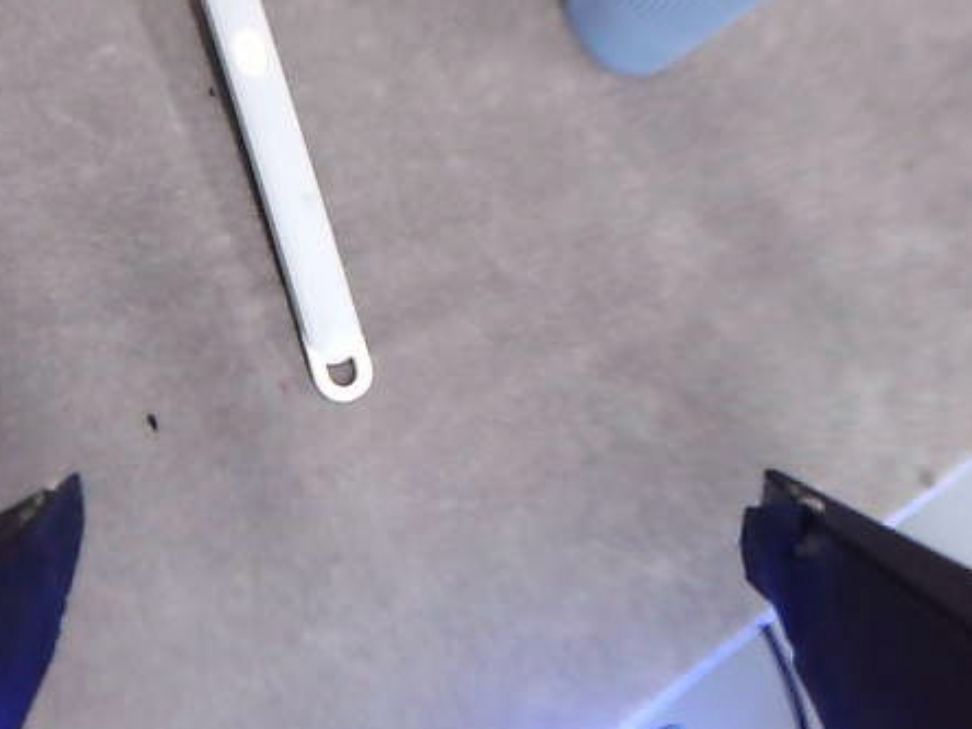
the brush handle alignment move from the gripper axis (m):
0.049 to the left, 0.005 up
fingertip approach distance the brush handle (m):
0.221
